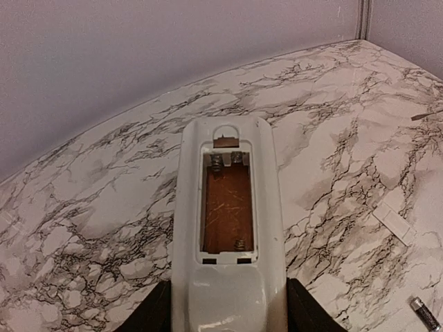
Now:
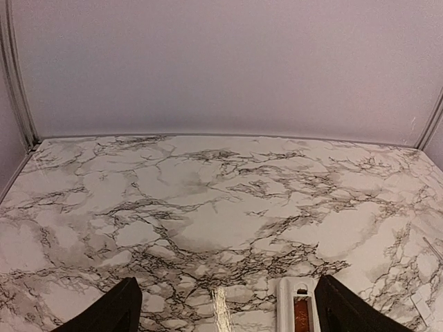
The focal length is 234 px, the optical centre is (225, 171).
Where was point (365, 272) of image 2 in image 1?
[296, 199]
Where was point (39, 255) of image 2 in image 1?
[0, 290]
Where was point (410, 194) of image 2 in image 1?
[353, 87]
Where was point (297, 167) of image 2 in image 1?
[201, 107]
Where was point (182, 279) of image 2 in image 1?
[91, 268]
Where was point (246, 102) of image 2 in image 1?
[133, 69]
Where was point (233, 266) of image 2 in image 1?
[132, 240]
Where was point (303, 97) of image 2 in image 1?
[191, 36]
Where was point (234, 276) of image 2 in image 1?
[134, 250]
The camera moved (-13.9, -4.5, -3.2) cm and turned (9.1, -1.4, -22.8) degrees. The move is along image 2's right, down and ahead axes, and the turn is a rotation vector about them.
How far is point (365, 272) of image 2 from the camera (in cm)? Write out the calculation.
Same point in image 1: (296, 199)
Lens distortion: too large to triangulate
Depth by eye ≈ 26.5 cm
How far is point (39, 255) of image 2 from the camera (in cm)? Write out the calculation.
Same point in image 1: (0, 290)
Lens distortion: too large to triangulate
Depth by eye ≈ 22.5 cm
